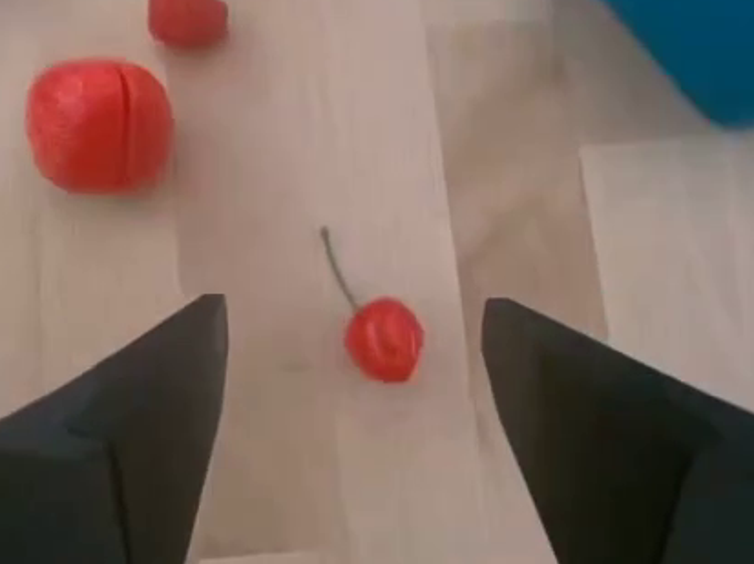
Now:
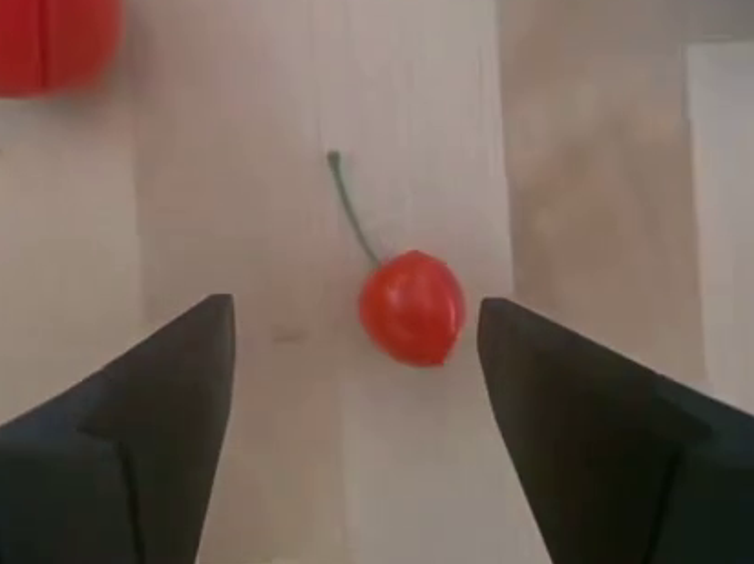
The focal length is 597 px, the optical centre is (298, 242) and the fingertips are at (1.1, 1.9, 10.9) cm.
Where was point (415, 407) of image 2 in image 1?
[393, 420]
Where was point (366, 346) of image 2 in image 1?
[351, 371]
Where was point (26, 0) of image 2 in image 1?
[116, 130]
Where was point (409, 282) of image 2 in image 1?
[382, 318]
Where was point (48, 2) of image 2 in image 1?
[130, 131]
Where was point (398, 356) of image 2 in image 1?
[377, 376]
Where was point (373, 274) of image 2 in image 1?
[354, 314]
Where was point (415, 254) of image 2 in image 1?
[385, 298]
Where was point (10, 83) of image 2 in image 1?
[97, 182]
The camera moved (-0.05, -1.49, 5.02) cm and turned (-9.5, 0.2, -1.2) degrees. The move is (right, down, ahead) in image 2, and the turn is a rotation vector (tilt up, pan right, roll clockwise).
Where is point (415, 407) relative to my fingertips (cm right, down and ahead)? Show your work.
Same point in image 1: (393, 420)
Lens distortion: small
With the camera's turn undone = (393, 420) rotated by (9.5, -0.2, 1.2) degrees = (385, 318)
Parallax in y = 318 - 407 = -89 px
Pixels from centre = 318 - 242 = 76 px
Depth = (focal length · move down - pixels from centre · move ahead) / parallax = (597 · (-1.49) - 76 · 5.02) / (-89) = (-889.53 - 381.52) / (-89) = -1271.05 / (-89) = 14.3 cm
Right of the camera = (x - centre x) · depth / focal length = (415 - 298) · 14.3 / 597 = 2.8 cm
Down from the camera = (y - centre y) · depth / focal length = (407 - 242) · 14.3 / 597 = 4.0 cm
From the fingertips = (right, down, depth) - fingertips = (2.8, 4.0, 14.3) - (1.1, 1.9, 10.9) = (1.7, 2.1, 3.4) cm
If I closed now, would that point be between the fingertips? no
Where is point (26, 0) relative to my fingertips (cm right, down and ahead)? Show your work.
Same point in image 1: (116, 130)
Lens distortion: small
With the camera's turn undone = (116, 130) rotated by (9.5, -0.2, 1.2) degrees = (109, 19)
Parallax in x = 109 - 26 = 83 px
Pixels from centre = 109 - 298 = -189 px
Depth = (focal length · move right - pixels from centre · move ahead) / parallax = (597 · (-0.05) - (-189) · 5.02) / 83 = (-29.85 - (-948.78)) / 83 = 918.93 / 83 = 11.1 cm
Right of the camera = (x - centre x) · depth / focal length = (26 - 298) · 11.1 / 597 = -5.1 cm
Down from the camera = (y - centre y) · depth / focal length = (0 - 242) · 11.1 / 597 = -4.5 cm
From the fingertips = (right, down, depth) - fingertips = (-5.1, -4.5, 11.1) - (1.1, 1.9, 10.9) = (-6.2, -6.4, 0.2) cm
If I closed now, would that point be between the fingertips? no
